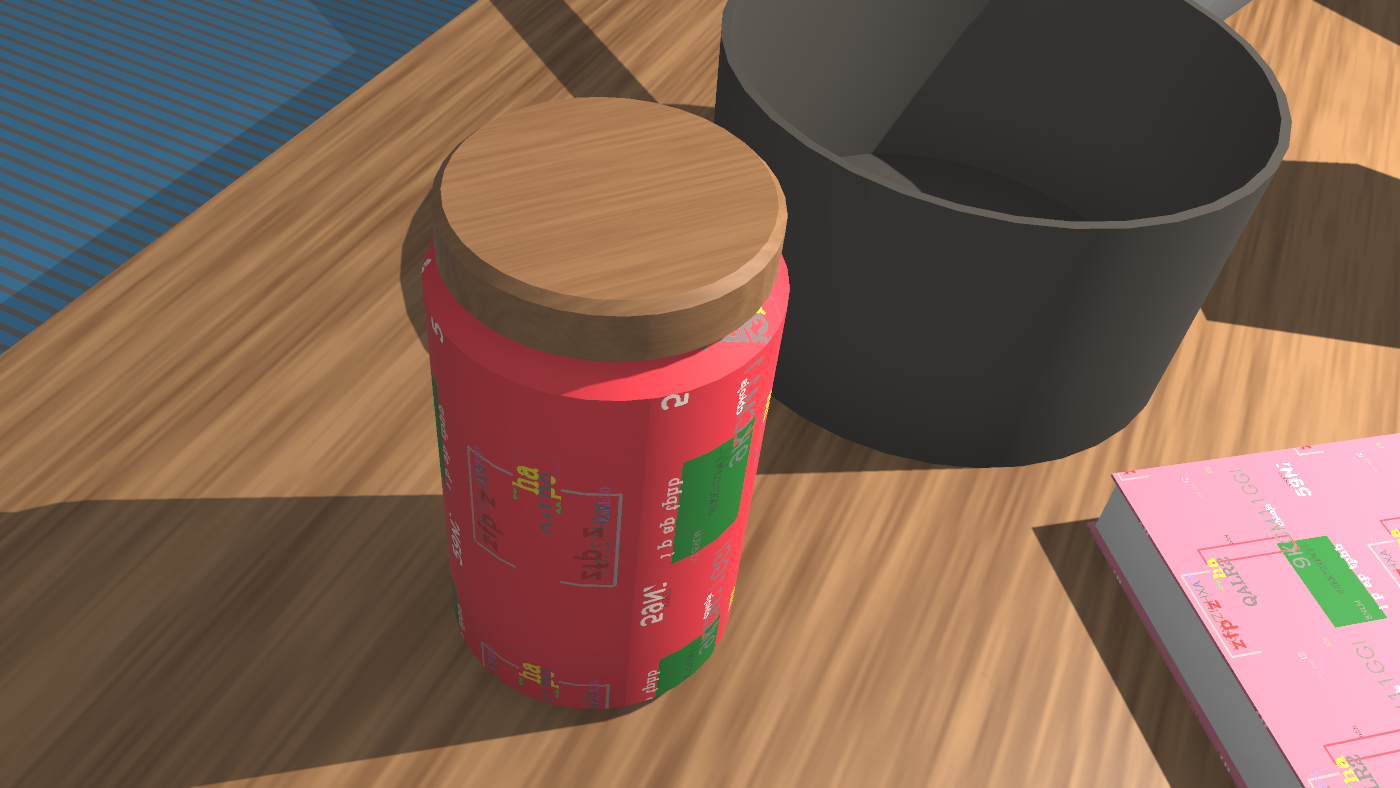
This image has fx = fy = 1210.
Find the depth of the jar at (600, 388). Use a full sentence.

The photo places the jar at (600, 388) at a depth of 22.0 centimetres.

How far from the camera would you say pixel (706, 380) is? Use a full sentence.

Pixel (706, 380) appears at a camera distance of 22.5 centimetres.

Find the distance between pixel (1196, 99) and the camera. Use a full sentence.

Pixel (1196, 99) is at a depth of 40.3 centimetres.

